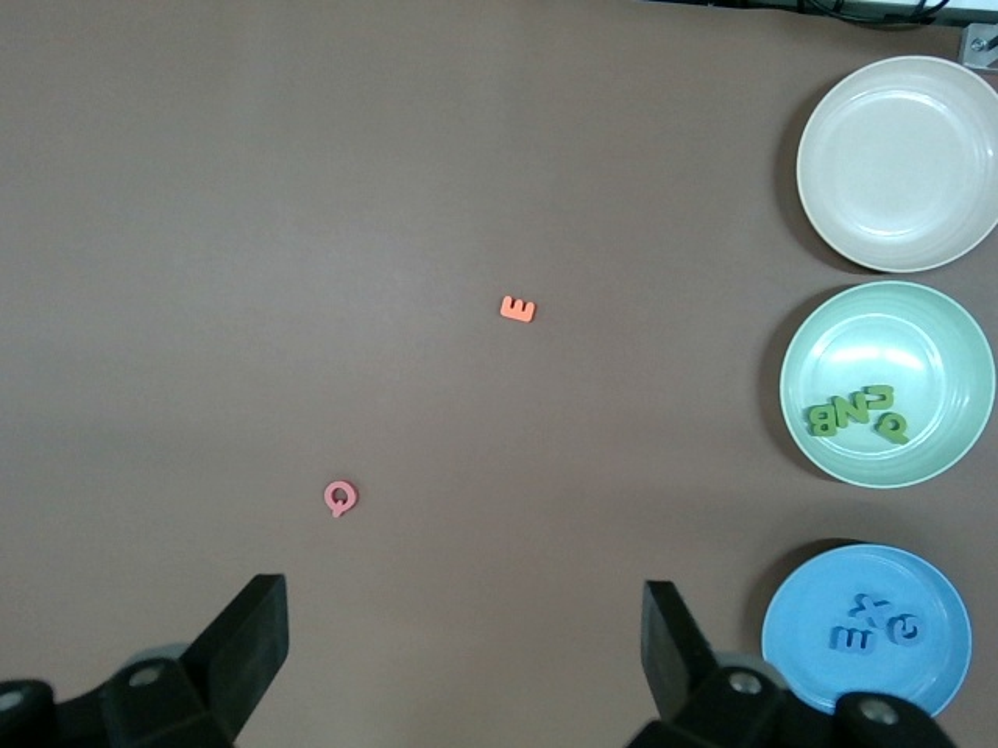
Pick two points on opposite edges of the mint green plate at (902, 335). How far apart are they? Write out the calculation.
Actual size ≈ 19.8 cm
Opposite edges: (887, 281), (887, 486)
Apparent size = 486 - 281 = 205 px
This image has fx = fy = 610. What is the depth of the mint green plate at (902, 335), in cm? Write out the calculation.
Depth = focal length * actual size / apparent size = 610 * 19.8 / 205 = 58.9 cm
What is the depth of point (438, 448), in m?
0.63
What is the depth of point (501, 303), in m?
0.61
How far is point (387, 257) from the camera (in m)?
0.62
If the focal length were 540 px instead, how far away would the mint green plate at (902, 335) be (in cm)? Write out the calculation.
Depth = focal length * actual size / apparent size = 540 * 19.8 / 205 = 52.2 cm
